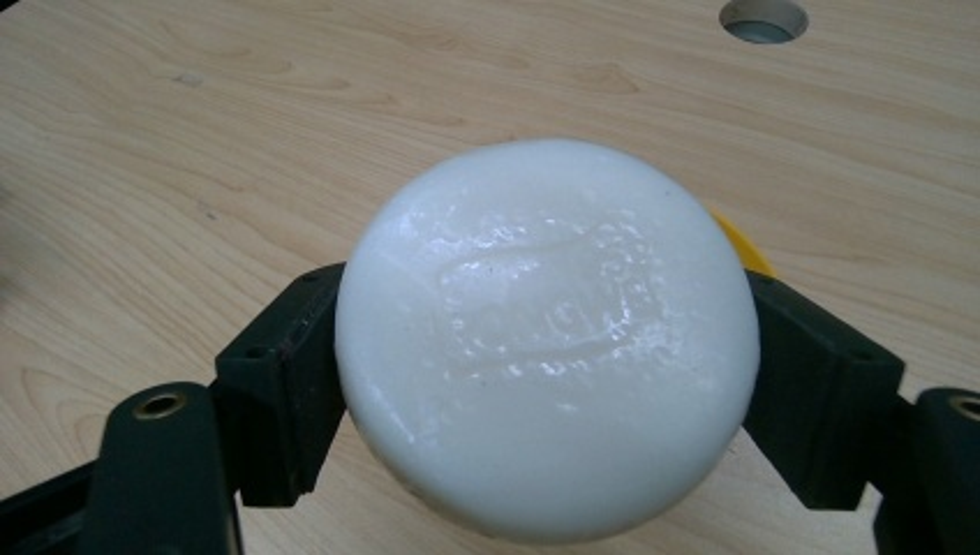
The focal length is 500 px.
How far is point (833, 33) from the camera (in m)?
0.29
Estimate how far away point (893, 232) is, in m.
0.22
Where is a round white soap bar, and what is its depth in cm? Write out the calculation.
Position in the image: (546, 348)
Opposite edges: (401, 193), (692, 484)
Span in the image = √((692 - 401)² + (484 - 193)²) = 412 px
Actual span ≈ 6.1 cm
Distance = focal length × actual span / span in the image = 500 × 6.1 / 412 = 7.4 cm
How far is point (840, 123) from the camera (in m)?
0.26
